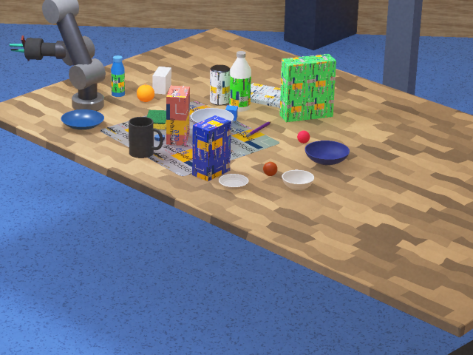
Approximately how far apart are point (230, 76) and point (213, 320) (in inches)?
31.39

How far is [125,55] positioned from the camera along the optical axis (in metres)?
6.685

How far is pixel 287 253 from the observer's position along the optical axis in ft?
12.344

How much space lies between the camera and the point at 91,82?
177.97 inches

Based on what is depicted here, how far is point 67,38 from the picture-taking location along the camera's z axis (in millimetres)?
4510

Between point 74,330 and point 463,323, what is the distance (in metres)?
1.513

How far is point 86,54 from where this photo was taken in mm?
4525

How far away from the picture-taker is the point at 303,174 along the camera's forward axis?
4122mm

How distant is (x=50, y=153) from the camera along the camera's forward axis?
568.4 centimetres

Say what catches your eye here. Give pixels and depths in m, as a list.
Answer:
- box (162,80): 4.684 m
- bottle (117,77): 4.645 m

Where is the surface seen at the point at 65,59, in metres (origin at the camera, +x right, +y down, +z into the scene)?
(-0.578, -0.398, 4.732)

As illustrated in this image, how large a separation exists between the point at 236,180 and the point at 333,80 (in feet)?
1.962

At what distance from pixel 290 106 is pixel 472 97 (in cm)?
202.4

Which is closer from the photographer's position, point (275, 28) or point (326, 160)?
point (326, 160)

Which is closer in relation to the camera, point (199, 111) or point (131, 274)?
point (199, 111)

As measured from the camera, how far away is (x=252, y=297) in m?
4.700

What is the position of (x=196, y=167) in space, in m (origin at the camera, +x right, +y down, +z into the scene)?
(-0.119, -0.029, 4.129)

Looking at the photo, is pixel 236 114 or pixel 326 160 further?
pixel 236 114
